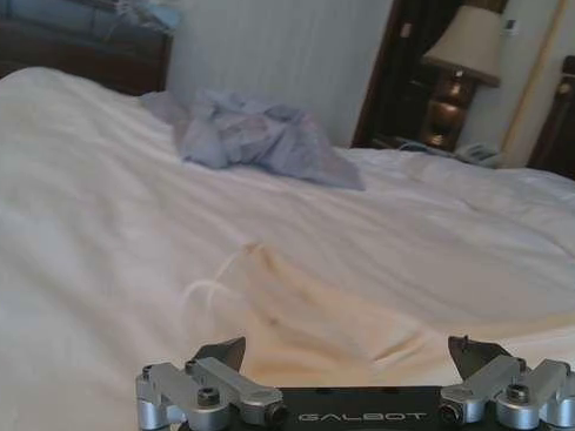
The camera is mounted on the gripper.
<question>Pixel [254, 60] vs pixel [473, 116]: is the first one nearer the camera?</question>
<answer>Nope</answer>
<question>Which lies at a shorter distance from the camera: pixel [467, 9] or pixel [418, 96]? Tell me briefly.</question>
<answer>That's pixel [467, 9].</answer>
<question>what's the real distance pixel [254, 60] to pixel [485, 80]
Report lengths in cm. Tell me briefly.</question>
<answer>My estimate is 163 cm.</answer>
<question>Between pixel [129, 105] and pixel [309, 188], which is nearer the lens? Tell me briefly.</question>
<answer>Going with pixel [309, 188].</answer>
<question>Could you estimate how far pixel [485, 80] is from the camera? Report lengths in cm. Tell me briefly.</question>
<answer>I'd say 238 cm.</answer>
